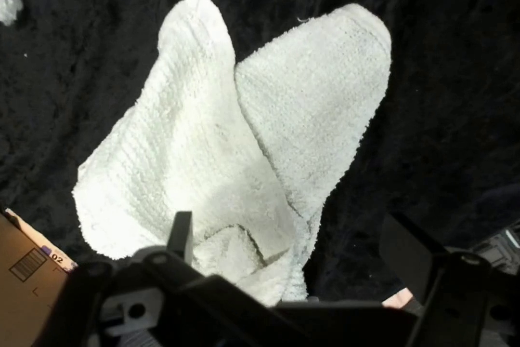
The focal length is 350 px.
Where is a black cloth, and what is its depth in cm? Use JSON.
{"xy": [26, 87], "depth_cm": 25.6}
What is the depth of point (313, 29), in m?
0.196
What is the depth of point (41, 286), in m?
0.712
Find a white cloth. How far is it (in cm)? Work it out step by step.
Location: (178, 160)
Opposite edges: (140, 95), (343, 173)
Size in pixels = √((343 - 140)² + (173 - 95)²) = 217 px
Real size ≈ 13.1 cm
Distance from the camera = focal length × real size / size in pixels = 350 × 13.1 / 217 = 21.1 cm
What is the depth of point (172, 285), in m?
0.101
